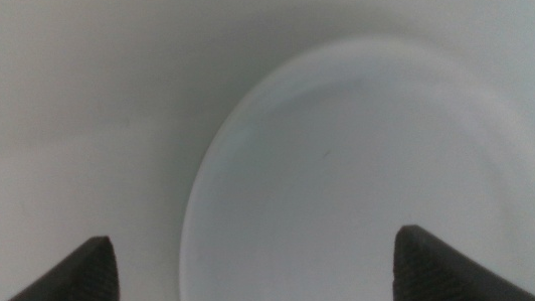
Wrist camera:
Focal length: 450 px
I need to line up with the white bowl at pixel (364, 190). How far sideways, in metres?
Probably 0.06m right.
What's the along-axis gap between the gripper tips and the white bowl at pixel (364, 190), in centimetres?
Approximately 10cm.
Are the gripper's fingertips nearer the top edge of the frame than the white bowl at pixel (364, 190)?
No.
